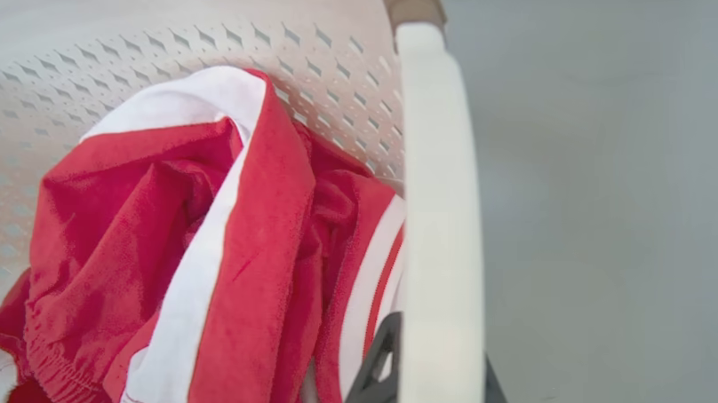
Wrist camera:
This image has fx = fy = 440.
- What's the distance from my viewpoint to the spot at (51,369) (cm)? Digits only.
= 18.9
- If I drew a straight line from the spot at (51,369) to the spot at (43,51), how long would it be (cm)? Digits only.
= 14.7
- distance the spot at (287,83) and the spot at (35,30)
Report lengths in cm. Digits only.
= 11.4
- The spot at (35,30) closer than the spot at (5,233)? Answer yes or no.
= yes
